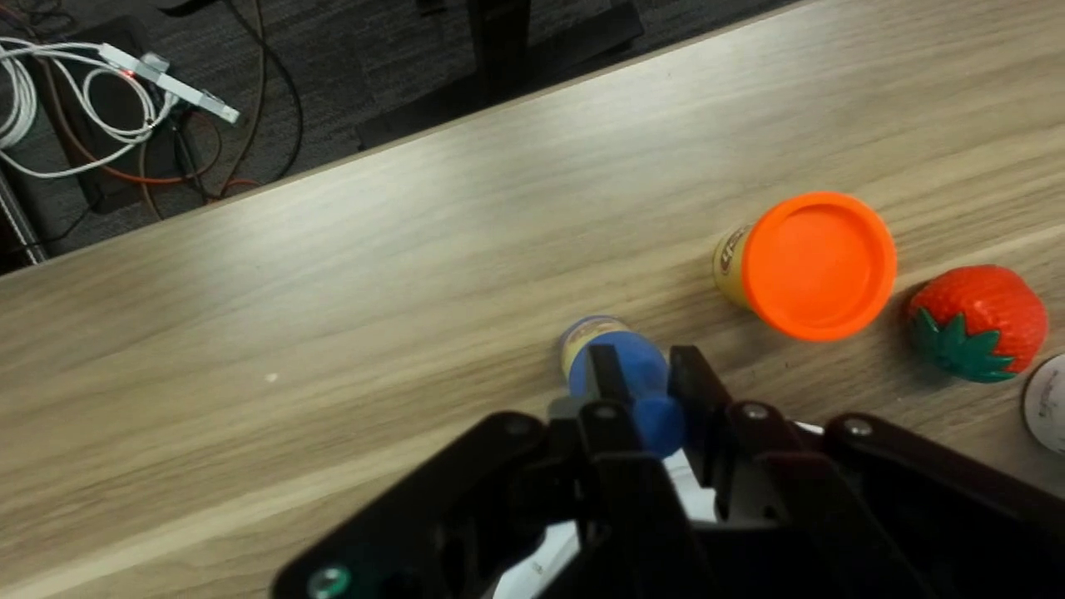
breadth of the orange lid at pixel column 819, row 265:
5.2 cm
